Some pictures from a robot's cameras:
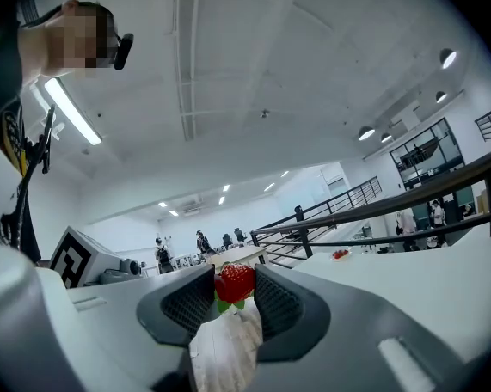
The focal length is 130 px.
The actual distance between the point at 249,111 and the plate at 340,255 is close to three hundred thirty-six centimetres.
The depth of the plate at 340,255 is sixty-nine centimetres.
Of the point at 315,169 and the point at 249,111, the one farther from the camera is the point at 315,169.
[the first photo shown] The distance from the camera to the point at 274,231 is one hundred seventy-five centimetres.
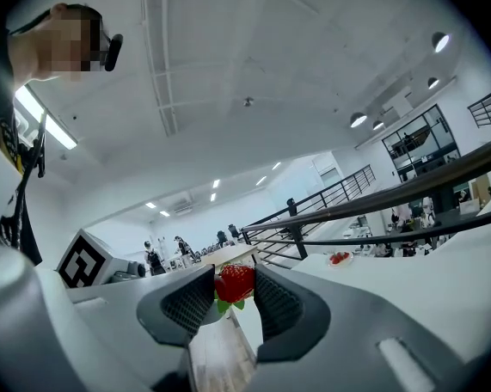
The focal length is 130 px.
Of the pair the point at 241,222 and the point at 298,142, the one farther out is the point at 241,222.
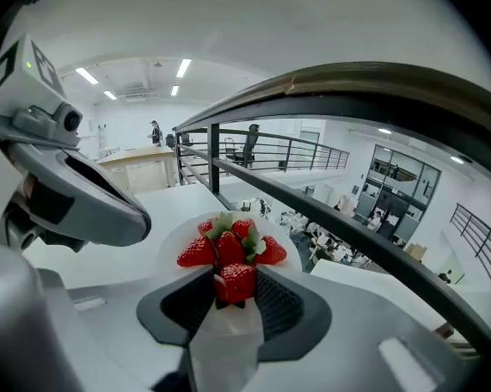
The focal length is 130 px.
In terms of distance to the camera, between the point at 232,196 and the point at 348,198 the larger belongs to the point at 348,198.
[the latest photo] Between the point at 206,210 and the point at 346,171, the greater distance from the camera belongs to the point at 346,171.
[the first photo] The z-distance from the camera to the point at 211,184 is two hundred seventy-six centimetres.
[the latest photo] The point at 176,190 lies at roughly twenty-nine centimetres from the camera.
